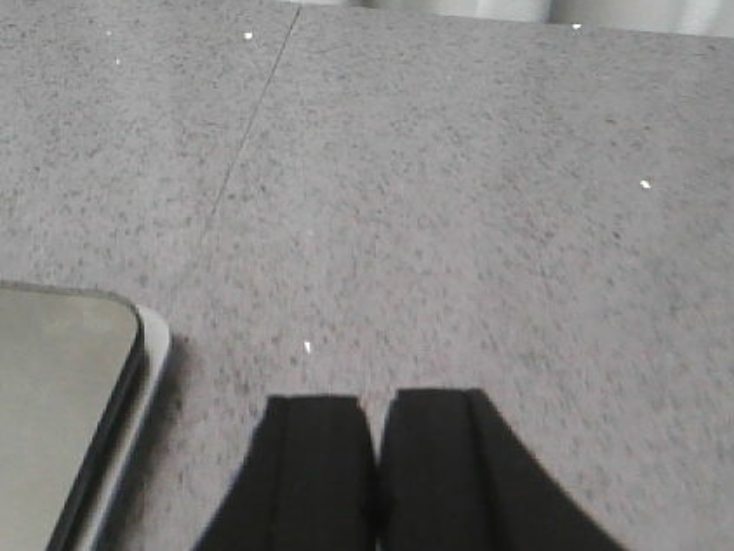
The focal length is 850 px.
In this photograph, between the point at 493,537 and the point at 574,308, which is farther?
the point at 574,308

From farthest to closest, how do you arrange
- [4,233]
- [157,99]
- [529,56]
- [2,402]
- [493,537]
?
[529,56] → [157,99] → [4,233] → [2,402] → [493,537]

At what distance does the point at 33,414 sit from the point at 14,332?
41mm

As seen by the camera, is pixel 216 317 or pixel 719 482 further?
pixel 216 317

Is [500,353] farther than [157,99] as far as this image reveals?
No

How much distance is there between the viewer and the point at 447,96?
1.695 feet

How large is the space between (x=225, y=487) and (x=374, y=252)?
5.55 inches

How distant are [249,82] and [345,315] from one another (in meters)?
0.21

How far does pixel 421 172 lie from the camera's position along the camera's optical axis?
0.46m

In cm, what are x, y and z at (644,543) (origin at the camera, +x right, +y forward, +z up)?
(9.8, 30.7, -9.4)

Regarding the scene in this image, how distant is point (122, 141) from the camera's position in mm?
479

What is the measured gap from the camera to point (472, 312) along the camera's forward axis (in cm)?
38.6

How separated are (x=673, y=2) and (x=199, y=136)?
1.058 feet

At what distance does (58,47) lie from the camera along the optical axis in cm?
55.6

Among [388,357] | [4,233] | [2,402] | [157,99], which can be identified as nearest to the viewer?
[2,402]

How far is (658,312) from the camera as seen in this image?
0.39 meters

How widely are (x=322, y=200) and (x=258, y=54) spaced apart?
0.16 metres

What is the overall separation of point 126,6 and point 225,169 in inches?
8.40

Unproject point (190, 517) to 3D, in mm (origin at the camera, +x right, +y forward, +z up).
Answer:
(-63, 313, -87)

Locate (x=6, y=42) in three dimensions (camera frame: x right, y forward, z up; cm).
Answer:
(-24.0, 56.2, 15.5)

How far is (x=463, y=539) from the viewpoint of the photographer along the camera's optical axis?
0.09 m

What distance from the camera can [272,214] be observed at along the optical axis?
435mm

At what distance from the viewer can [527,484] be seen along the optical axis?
0.09 meters
